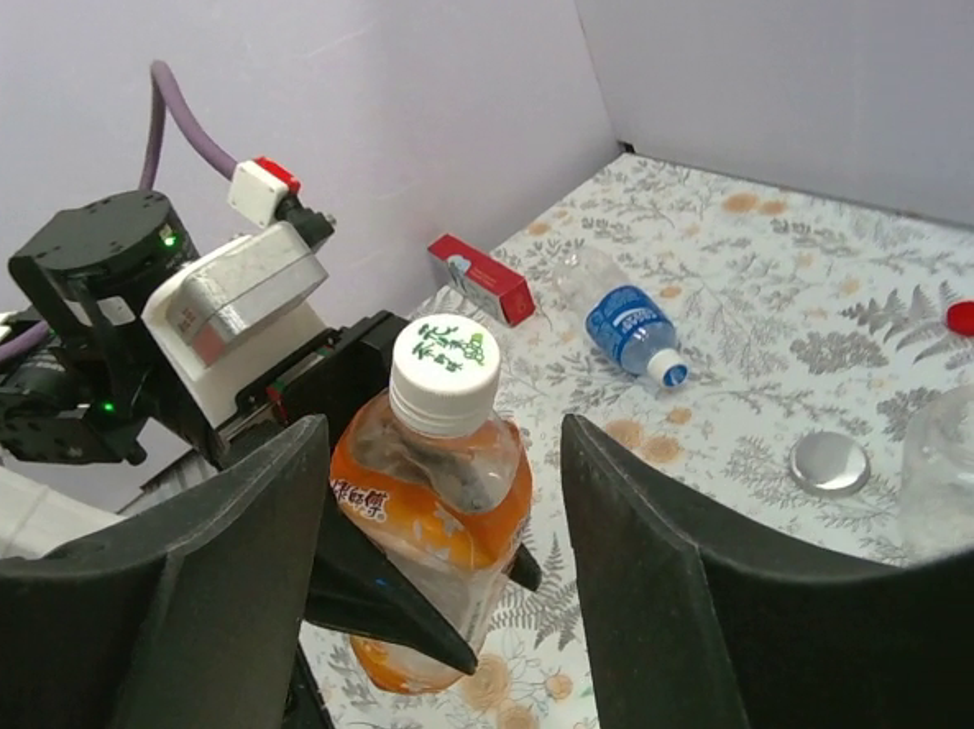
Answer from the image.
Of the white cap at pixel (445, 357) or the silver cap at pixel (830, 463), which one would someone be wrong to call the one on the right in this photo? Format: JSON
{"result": "the white cap"}
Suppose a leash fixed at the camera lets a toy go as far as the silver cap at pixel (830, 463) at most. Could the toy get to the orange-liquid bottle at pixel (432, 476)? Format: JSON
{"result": "yes"}
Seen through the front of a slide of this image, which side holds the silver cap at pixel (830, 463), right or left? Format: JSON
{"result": "right"}
